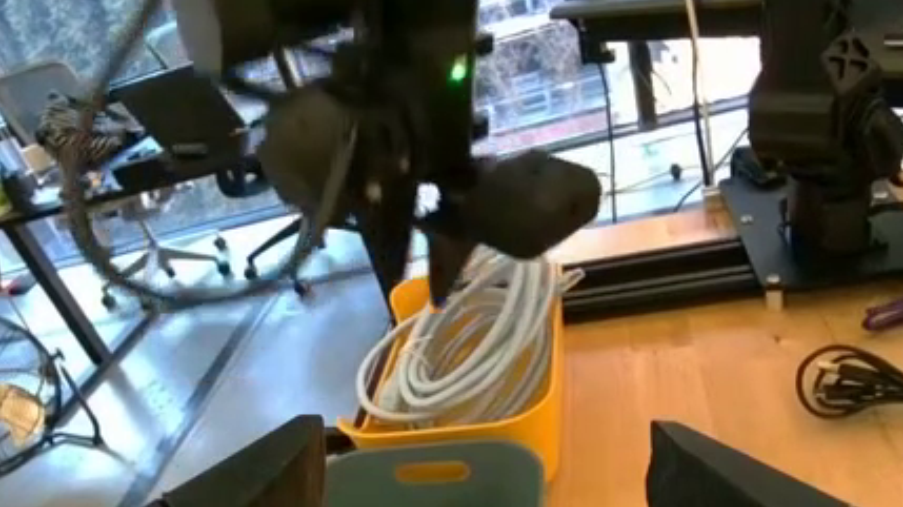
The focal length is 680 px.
1. As pictured, is the yellow bin at column 531, row 428 to the left or the right of the gripper fingers?
Right.
2. With a reach of 20 centimeters from the fingertips, would the gripper be unable to touch the teal bin at column 424, row 503 without moving the arm?
Yes.
